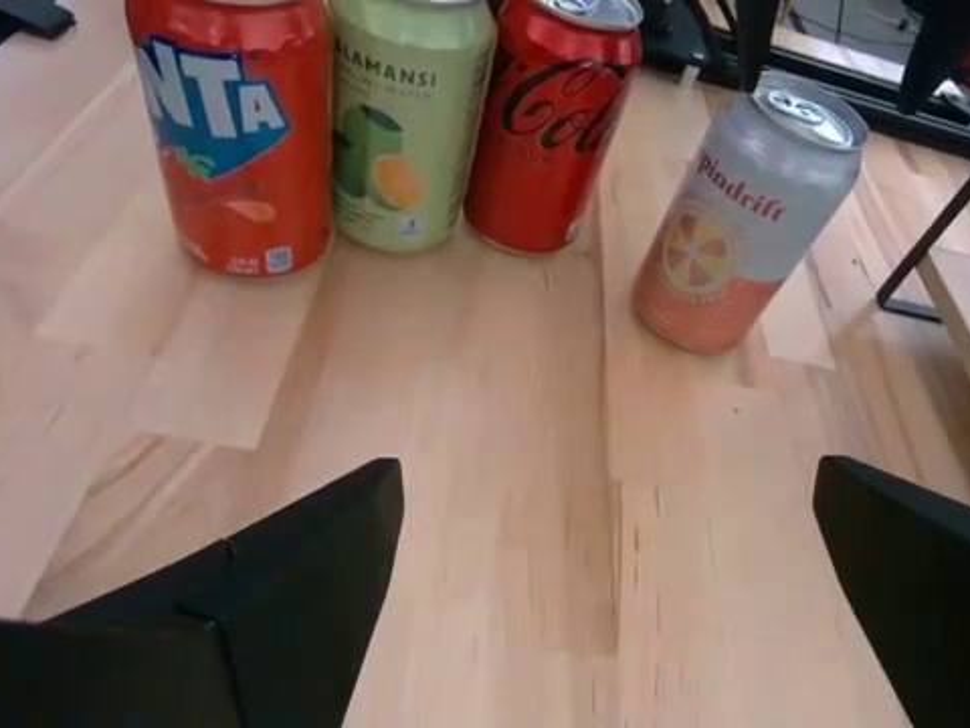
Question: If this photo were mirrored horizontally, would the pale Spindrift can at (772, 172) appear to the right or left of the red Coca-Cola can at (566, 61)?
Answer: left

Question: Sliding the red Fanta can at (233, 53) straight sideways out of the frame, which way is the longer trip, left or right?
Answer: right

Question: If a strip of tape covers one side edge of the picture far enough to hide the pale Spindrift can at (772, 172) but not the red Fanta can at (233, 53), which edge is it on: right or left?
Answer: right

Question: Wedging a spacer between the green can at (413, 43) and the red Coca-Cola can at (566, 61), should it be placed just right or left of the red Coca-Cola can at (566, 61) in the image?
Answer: left

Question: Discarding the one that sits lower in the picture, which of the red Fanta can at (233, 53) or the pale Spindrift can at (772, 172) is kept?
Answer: the red Fanta can

